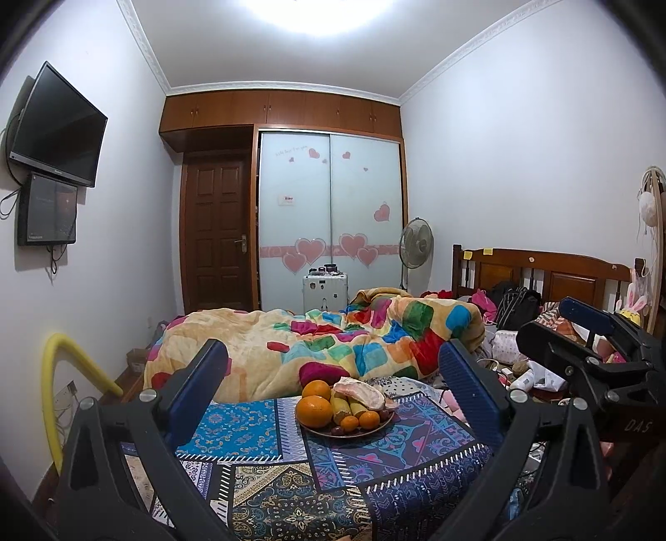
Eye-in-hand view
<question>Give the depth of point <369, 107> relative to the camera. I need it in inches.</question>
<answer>92.5in</answer>
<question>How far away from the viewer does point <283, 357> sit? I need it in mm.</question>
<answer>803mm</answer>
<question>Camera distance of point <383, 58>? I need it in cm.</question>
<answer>164.6cm</answer>
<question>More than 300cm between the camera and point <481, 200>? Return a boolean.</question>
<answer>false</answer>
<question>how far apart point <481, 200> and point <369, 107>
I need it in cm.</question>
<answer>161.7cm</answer>
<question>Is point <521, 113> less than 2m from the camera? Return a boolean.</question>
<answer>true</answer>
